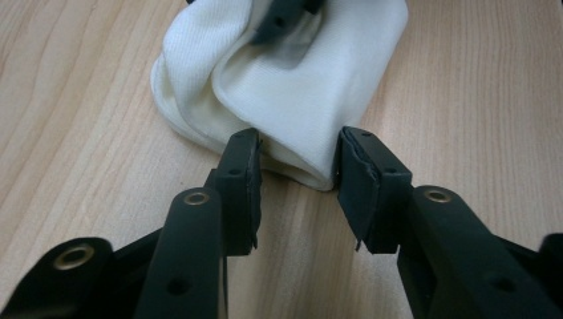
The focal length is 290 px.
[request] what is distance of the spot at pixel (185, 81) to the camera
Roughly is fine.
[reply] 0.08 m
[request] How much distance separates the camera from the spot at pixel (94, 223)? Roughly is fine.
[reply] 0.10 m
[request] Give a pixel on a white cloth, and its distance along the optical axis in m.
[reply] (292, 100), 0.09 m
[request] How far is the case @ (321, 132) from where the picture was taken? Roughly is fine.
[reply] I don't see any case in this image.
